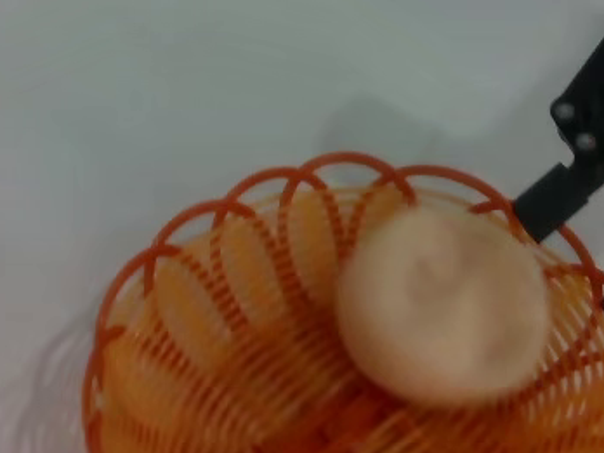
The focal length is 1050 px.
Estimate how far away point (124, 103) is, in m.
0.409
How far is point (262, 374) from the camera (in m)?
0.326
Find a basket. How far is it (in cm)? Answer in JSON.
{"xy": [195, 358], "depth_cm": 32.3}
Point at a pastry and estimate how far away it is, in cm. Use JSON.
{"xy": [445, 301], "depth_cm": 30.7}
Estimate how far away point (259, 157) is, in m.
0.405
